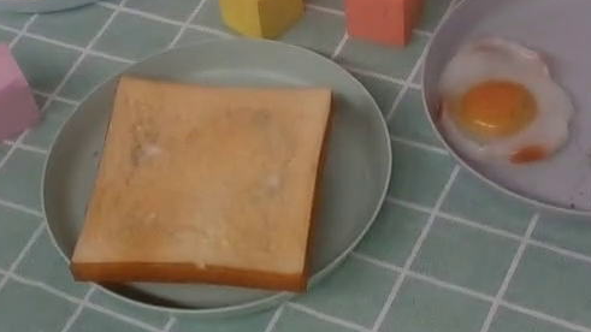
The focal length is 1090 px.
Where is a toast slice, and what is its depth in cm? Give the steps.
Position in the image: (200, 214)
Endpoints: (96, 178), (317, 192)
Apparent size = √((317 − 96)² + (192 − 178)²) = 221 px
Real size ≈ 11.5 cm
Distance from the camera = focal length × real size ÷ apparent size = 1090 × 11.5 ÷ 221 = 56.7 cm
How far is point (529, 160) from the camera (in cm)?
56.9
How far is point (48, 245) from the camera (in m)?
0.584
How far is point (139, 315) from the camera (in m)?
0.552
